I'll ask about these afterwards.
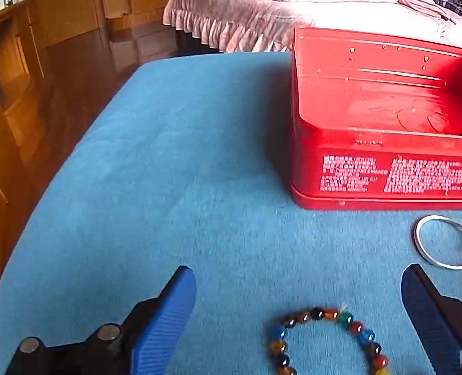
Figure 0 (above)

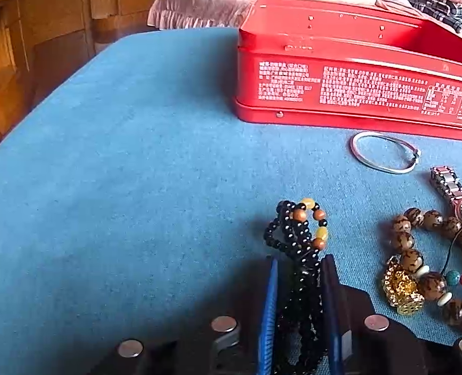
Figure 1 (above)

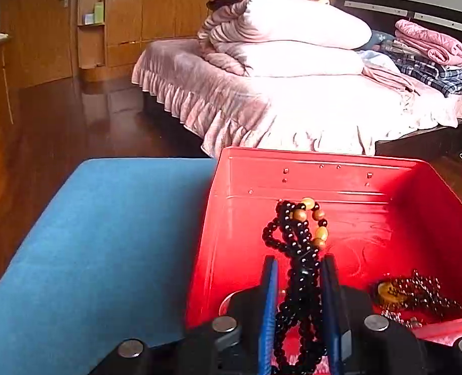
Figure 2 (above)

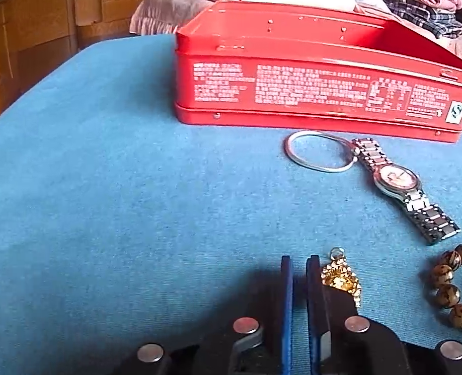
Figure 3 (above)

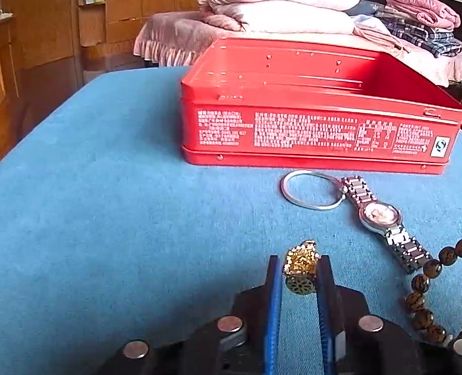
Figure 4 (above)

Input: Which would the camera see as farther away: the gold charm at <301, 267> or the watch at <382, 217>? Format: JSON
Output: {"result": "watch"}
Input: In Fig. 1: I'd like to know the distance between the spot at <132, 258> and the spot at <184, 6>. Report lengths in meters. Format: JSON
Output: {"result_m": 1.798}
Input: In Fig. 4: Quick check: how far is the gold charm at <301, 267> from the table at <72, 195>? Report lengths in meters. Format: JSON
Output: {"result_m": 0.195}
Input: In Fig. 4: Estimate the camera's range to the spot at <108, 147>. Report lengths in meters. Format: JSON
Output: {"result_m": 0.291}
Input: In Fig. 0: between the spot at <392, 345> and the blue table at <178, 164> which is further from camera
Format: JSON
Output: {"result": "blue table at <178, 164>"}
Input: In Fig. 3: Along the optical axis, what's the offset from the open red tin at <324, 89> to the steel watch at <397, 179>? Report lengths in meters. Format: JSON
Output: {"result_m": -0.038}
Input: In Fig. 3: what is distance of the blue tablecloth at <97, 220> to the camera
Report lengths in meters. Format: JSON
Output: {"result_m": 0.157}
